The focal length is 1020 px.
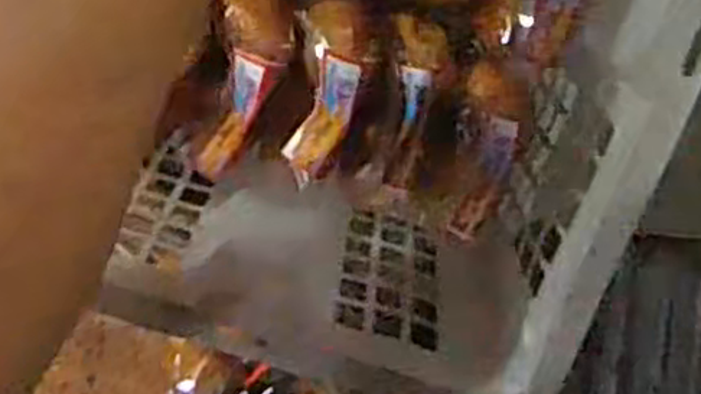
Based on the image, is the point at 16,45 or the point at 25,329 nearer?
the point at 16,45

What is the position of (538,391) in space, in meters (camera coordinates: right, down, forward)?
(0.068, 0.070, 0.369)

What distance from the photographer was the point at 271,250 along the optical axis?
389 millimetres

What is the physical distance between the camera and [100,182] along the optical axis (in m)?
0.278

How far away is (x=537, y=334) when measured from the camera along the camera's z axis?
14.82 inches

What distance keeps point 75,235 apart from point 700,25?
0.673 feet

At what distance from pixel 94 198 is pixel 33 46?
46mm

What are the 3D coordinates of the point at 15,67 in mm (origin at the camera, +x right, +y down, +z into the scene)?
(-82, -32, 253)

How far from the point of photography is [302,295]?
38.7 cm

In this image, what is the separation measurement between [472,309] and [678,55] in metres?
0.138

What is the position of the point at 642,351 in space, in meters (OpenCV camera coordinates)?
(0.373, 0.197, 1.303)

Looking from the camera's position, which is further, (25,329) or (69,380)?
(69,380)

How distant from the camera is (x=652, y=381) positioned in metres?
1.250

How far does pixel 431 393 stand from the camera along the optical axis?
0.377 m

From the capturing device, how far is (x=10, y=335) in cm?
28.0

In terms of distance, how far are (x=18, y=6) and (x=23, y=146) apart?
35 millimetres

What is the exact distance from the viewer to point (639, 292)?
51.77 inches

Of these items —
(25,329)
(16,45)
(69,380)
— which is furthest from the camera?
(69,380)

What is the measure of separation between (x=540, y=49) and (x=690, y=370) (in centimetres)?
85.0

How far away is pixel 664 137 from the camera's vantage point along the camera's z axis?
1.120 ft

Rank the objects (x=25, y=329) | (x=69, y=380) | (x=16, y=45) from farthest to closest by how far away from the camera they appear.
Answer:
1. (x=69, y=380)
2. (x=25, y=329)
3. (x=16, y=45)
